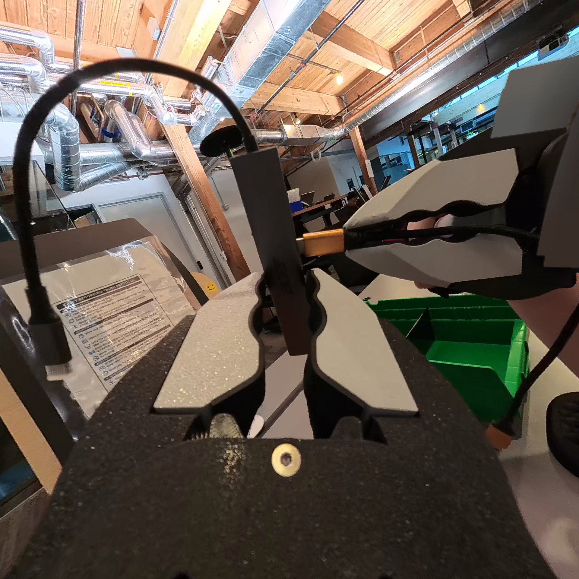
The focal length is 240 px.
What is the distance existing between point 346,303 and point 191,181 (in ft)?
11.07

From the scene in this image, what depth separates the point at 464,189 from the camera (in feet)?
0.40

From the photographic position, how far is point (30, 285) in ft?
0.33

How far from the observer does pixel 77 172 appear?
2566mm

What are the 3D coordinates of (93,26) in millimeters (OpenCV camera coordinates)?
(-1814, -2441, 2253)

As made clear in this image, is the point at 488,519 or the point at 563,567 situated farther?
the point at 563,567

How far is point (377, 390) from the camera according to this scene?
67mm

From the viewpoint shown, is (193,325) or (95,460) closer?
(95,460)

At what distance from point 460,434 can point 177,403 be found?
0.07 metres

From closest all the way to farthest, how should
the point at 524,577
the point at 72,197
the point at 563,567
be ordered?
1. the point at 524,577
2. the point at 563,567
3. the point at 72,197

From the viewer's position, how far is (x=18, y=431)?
11.84 inches

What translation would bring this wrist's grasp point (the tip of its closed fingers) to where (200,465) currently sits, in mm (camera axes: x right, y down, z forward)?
(-17, 43, -96)

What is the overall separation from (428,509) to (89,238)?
61.5 centimetres

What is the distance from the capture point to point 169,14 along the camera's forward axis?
2064mm

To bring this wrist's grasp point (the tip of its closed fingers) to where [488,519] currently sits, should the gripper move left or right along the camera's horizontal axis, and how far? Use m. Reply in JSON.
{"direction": "right", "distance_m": 0.038}

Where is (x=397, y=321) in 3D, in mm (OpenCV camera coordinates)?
(257, 76, 577)

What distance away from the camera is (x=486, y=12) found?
383.1 centimetres

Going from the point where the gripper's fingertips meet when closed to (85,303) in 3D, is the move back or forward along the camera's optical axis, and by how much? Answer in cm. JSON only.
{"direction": "forward", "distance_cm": 24.0}

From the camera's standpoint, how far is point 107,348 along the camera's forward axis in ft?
1.24

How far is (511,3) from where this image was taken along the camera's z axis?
12.016 feet

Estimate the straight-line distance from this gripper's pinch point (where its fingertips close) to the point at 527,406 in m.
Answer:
0.41

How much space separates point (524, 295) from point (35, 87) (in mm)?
3186

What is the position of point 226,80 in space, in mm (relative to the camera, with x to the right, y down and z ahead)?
(-662, -2180, 2532)

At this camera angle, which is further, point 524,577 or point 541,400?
point 541,400

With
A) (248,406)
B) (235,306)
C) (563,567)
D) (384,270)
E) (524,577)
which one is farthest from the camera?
(563,567)

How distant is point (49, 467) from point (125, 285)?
0.26m

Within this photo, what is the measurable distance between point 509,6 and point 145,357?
6.53 metres
